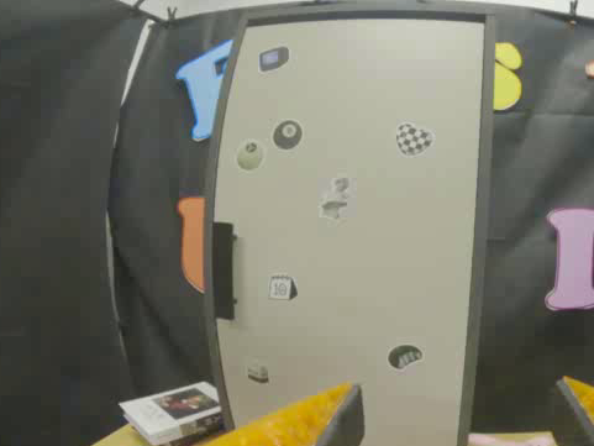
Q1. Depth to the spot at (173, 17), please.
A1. 1321 millimeters

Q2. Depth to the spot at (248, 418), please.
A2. 572 millimeters

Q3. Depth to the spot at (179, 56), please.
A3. 1269 millimeters

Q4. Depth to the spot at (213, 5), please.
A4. 1374 millimeters

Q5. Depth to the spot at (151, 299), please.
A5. 1164 millimeters

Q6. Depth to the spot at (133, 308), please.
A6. 1191 millimeters

